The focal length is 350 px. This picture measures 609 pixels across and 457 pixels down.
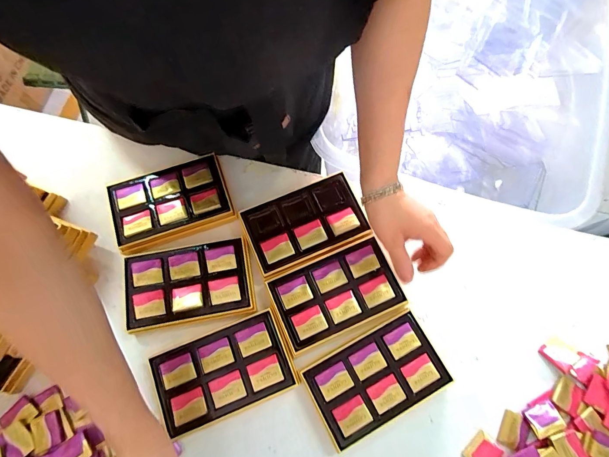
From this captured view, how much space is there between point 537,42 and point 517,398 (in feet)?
2.459

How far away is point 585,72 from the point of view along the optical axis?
2.386ft

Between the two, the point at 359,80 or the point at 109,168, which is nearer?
the point at 359,80

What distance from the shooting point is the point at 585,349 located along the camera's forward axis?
17.97 inches

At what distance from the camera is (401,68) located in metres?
0.352

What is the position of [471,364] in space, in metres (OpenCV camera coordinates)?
(0.225, 0.184, 0.459)

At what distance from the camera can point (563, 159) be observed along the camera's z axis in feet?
2.569

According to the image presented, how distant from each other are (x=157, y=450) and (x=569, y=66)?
1051 millimetres

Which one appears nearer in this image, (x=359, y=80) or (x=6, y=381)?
(x=359, y=80)

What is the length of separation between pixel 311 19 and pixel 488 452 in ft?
1.667

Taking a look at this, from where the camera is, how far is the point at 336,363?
0.430 meters

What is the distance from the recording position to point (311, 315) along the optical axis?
17.63 inches

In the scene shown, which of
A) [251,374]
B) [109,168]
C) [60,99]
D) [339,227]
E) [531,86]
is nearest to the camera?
[251,374]

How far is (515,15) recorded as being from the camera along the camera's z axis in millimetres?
829

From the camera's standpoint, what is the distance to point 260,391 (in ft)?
1.380

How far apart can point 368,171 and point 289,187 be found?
187 mm

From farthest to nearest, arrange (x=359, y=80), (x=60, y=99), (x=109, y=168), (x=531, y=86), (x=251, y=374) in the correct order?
(x=60, y=99), (x=531, y=86), (x=109, y=168), (x=251, y=374), (x=359, y=80)

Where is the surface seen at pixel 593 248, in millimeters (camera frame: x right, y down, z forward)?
(421, 30, 498)

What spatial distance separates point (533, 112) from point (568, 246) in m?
0.499

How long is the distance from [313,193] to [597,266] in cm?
42.1

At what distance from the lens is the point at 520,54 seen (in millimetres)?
775

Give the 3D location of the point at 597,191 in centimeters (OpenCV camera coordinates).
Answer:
(49.6, -6.2, 58.0)

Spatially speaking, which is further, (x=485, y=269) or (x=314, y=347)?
(x=485, y=269)
